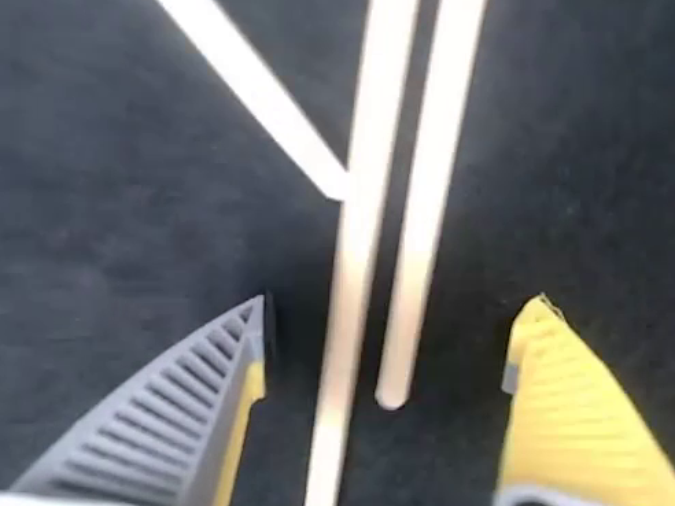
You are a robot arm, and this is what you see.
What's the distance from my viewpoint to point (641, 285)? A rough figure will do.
0.12m from the camera.

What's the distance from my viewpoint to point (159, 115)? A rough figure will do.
0.11m from the camera.

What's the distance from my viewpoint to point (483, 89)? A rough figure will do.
0.11m from the camera.

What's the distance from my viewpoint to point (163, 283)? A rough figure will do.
0.12m from the camera.

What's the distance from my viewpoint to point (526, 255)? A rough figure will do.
0.12m from the camera.

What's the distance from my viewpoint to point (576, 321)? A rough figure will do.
0.13m from the camera.

